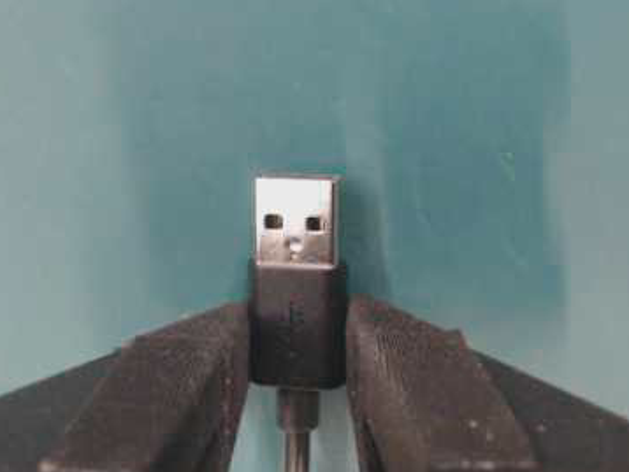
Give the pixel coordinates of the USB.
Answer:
[294, 223]

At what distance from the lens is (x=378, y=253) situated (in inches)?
6.53

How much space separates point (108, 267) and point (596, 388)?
7.5 centimetres

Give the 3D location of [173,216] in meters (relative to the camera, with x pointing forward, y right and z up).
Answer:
(0.165, -0.020, 0.003)

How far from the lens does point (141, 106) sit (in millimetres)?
162

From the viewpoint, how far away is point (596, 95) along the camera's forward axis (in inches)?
6.36

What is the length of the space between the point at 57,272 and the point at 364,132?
1.95 inches

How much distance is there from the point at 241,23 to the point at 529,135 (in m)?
0.043

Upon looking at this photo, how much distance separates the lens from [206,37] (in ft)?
0.524

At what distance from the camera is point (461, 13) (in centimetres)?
15.9

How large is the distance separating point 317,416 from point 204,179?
0.040 meters

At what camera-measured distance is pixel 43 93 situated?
162 millimetres

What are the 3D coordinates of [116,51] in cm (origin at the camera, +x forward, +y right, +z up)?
(16.0, -2.8, 2.6)

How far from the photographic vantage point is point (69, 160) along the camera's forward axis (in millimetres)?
164

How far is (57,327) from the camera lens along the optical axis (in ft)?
0.556
